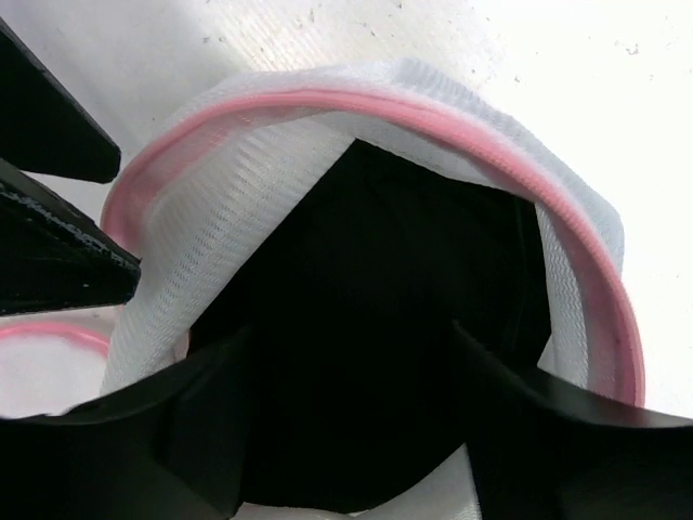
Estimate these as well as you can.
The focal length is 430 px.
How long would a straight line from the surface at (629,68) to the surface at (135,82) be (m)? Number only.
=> 0.232
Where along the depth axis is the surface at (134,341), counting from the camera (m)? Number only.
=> 0.123
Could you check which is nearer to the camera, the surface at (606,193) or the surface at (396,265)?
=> surface at (396,265)
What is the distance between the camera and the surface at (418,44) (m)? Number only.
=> 0.196
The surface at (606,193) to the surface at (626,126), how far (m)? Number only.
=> 0.033
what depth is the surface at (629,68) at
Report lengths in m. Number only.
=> 0.202
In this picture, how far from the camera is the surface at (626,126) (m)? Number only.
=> 0.204
